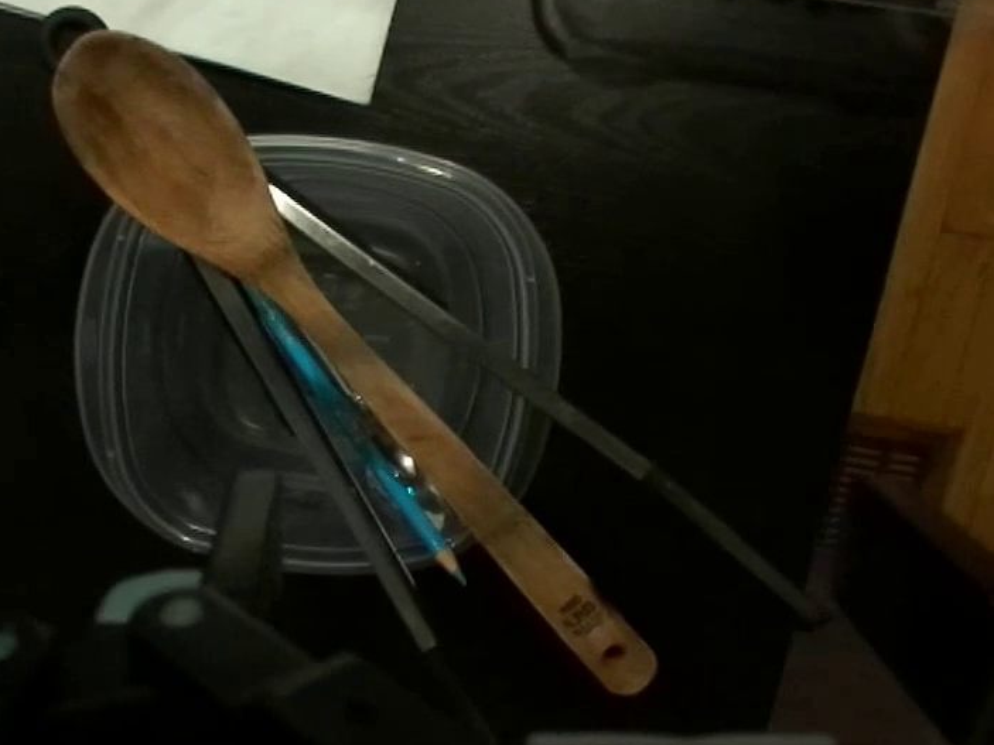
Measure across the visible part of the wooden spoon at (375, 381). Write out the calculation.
Actual size ≈ 30.5 cm
Endpoints: (73, 46), (648, 684)
Size in the image = √((648 - 73)² + (684 - 46)²) = 859 px
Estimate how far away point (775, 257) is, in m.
0.448
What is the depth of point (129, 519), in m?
0.477
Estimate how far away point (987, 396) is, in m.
1.196
